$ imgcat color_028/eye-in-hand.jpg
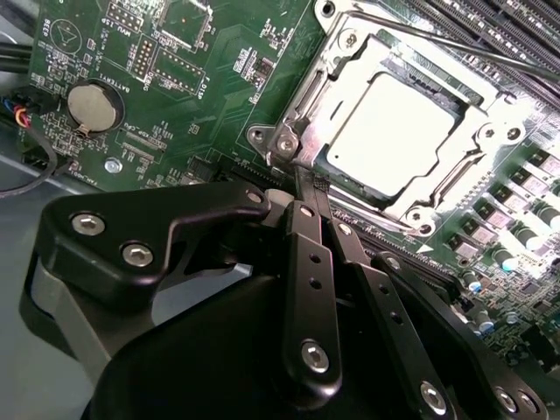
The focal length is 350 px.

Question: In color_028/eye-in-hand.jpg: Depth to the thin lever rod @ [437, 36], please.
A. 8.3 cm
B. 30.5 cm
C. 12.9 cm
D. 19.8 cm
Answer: C. 12.9 cm

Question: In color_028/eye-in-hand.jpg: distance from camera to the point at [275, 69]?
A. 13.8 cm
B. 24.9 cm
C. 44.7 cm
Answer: A. 13.8 cm

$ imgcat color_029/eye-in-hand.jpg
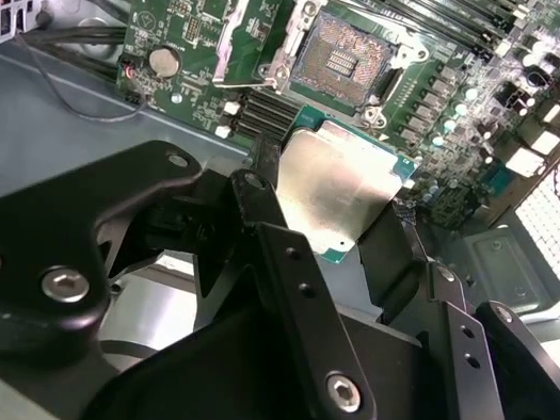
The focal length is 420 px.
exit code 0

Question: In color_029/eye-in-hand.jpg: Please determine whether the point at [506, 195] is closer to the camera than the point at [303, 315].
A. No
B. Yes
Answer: A. No

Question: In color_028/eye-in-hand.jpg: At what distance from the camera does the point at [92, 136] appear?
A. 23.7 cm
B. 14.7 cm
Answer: B. 14.7 cm

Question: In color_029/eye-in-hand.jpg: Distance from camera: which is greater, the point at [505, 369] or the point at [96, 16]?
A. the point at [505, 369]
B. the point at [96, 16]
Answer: B. the point at [96, 16]

